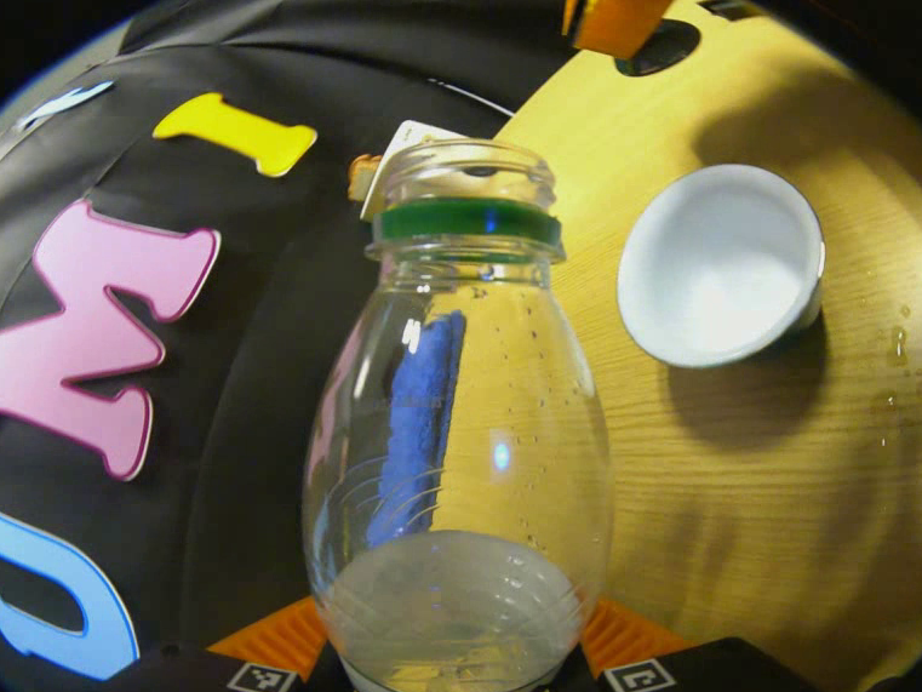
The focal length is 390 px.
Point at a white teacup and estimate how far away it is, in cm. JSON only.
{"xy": [722, 262], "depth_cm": 12.9}
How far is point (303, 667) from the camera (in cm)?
6.5
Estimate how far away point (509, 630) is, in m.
0.066
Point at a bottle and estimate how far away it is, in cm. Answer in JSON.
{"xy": [458, 468], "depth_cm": 6.4}
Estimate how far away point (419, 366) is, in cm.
6.4
